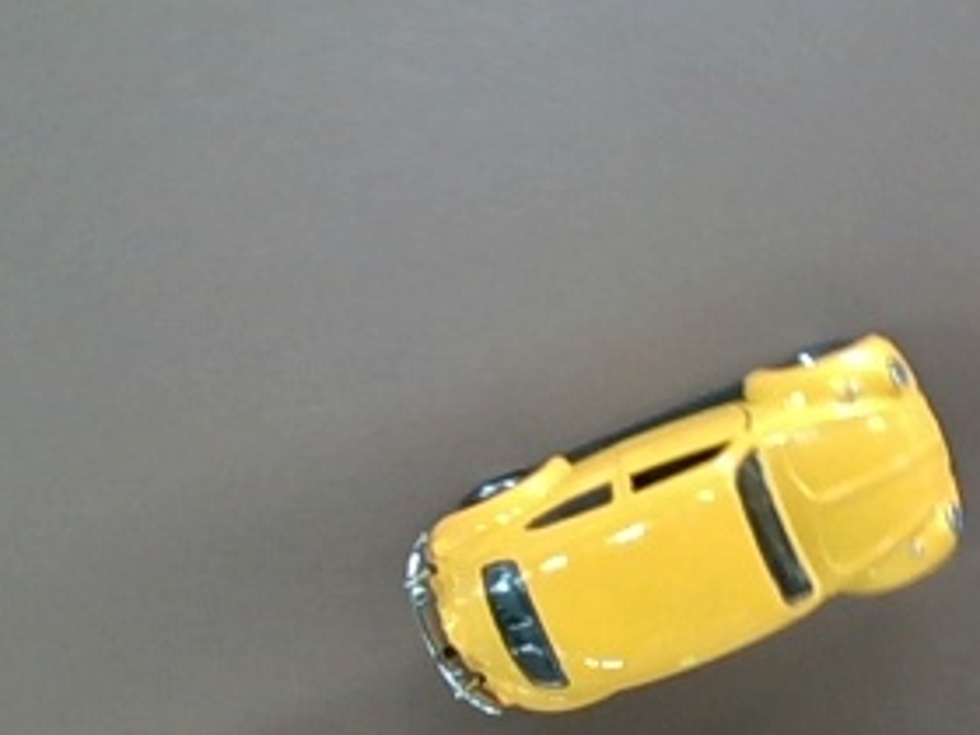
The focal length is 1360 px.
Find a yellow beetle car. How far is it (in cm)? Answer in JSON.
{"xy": [666, 544], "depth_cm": 24.6}
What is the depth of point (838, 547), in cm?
25.2
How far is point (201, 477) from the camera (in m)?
0.279
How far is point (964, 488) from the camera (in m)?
0.278
